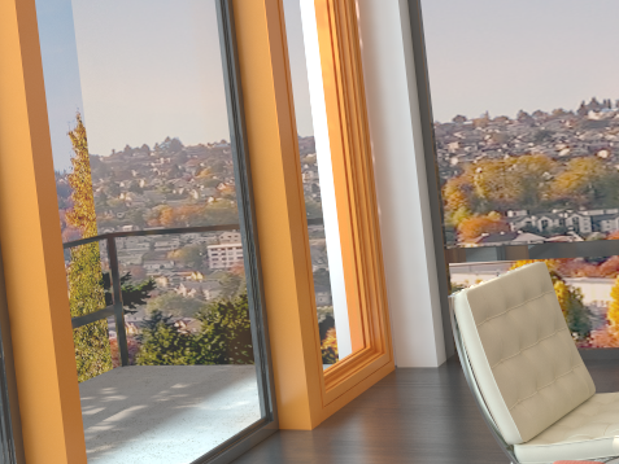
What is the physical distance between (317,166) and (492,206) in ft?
3.71

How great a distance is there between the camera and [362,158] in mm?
6453

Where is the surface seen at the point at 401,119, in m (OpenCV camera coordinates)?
(0.51, -0.63, 6.51)

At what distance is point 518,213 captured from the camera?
258 inches

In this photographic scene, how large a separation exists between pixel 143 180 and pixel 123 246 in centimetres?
31

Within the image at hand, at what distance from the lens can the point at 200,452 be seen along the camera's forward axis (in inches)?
192

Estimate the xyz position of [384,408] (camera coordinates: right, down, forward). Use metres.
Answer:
(0.36, 0.86, 5.77)

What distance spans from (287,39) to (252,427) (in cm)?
193

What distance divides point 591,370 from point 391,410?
1.17 m

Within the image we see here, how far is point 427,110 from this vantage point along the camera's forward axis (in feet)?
21.7

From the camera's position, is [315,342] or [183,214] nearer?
[183,214]

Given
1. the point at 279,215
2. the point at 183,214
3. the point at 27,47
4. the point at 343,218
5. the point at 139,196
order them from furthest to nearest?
the point at 343,218
the point at 279,215
the point at 183,214
the point at 139,196
the point at 27,47

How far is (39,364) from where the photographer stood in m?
3.66

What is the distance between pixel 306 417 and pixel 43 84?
7.99ft

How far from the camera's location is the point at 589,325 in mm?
6477

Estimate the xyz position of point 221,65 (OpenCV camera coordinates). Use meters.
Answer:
(-0.41, -0.77, 5.29)

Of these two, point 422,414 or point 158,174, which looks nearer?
point 158,174

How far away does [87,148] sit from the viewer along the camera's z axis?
421 centimetres

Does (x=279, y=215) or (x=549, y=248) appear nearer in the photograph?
(x=279, y=215)

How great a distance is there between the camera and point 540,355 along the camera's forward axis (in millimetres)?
4043

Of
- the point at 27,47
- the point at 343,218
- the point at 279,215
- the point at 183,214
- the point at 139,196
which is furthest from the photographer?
the point at 343,218

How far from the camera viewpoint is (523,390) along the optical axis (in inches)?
152

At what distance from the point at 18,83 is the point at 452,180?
3.55m
